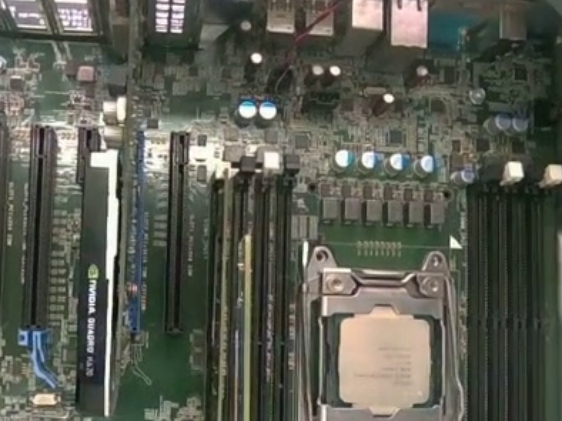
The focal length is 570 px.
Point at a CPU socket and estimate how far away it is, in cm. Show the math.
Pixel: (381, 364)
Edge pixels: (298, 358), (457, 358)
Apparent size = 457 − 298 = 159 px
Actual size ≈ 7.5 cm
Distance from the camera = focal length × actual size ÷ apparent size = 570 × 7.5 ÷ 159 = 26.9 cm
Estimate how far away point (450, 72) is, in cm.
27.6
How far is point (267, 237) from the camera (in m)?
0.26
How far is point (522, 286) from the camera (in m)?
0.27
